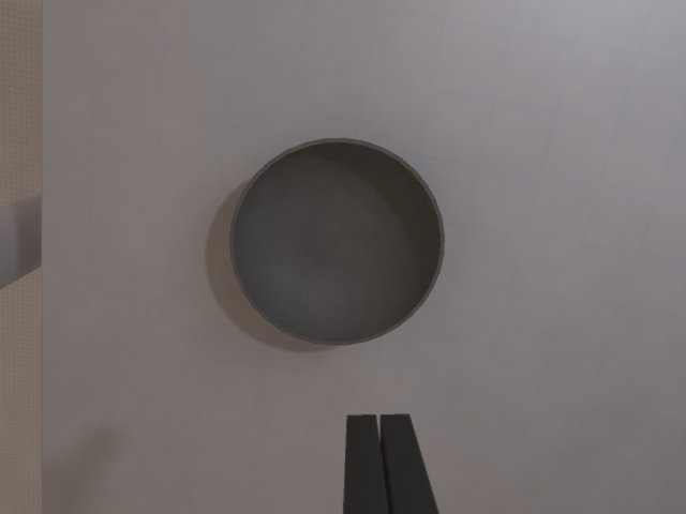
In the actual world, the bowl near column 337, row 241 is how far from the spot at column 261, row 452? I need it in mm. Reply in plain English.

A straight line from the bowl near column 337, row 241 to the spot at column 261, row 452 would be 213 millimeters long.

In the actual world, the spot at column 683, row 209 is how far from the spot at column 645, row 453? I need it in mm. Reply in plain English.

A straight line from the spot at column 683, row 209 to the spot at column 645, row 453 would be 233 millimeters long.

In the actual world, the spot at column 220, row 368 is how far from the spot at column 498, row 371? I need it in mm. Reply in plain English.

A straight line from the spot at column 220, row 368 to the spot at column 498, row 371 would be 245 millimeters long.

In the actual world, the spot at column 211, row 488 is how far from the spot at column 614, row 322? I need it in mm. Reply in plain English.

A straight line from the spot at column 211, row 488 to the spot at column 614, row 322 would be 394 millimeters long.

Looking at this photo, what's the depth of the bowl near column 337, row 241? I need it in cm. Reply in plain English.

The depth of the bowl near column 337, row 241 is 42.3 centimeters.

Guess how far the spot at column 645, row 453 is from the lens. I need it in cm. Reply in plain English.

The range from the camera to the spot at column 645, row 453 is 49.3 centimeters.

